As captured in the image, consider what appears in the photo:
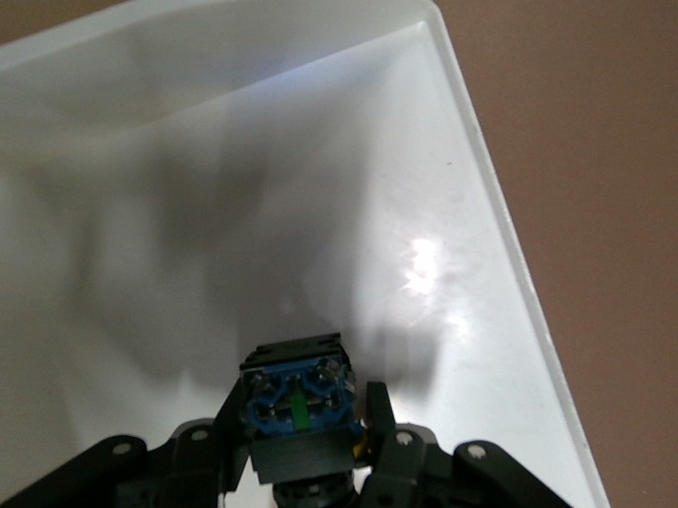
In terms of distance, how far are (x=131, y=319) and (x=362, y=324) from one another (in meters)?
0.091

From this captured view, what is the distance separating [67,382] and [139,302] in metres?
0.043

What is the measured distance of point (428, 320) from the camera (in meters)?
0.162

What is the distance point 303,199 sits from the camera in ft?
0.522

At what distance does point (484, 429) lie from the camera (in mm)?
164

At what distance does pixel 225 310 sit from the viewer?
0.526 feet

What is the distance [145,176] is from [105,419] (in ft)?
0.320

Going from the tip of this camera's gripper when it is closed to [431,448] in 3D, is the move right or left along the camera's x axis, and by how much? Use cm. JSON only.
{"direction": "right", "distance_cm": 3.7}

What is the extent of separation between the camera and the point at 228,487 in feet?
0.396

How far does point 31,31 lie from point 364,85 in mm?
166

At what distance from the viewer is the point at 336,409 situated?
0.425 ft

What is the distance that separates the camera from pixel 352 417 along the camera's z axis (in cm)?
13.1

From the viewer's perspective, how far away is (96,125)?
0.490 ft

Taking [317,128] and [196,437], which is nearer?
[196,437]

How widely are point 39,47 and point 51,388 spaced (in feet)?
0.405

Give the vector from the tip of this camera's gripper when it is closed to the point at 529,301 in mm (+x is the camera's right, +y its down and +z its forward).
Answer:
(86, -41, 1)

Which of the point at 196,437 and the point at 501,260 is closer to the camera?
the point at 196,437

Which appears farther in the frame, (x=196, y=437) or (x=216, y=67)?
(x=216, y=67)

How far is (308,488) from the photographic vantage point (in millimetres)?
129

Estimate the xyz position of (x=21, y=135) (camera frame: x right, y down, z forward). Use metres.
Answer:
(-0.113, -0.042, 0.143)

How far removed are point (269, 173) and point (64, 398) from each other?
120 mm

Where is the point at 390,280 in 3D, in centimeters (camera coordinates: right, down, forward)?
(1.9, 1.0, 16.1)

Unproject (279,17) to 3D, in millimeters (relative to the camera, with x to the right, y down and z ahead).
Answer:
(-21, -79, 135)

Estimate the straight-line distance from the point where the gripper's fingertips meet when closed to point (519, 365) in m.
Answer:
0.084
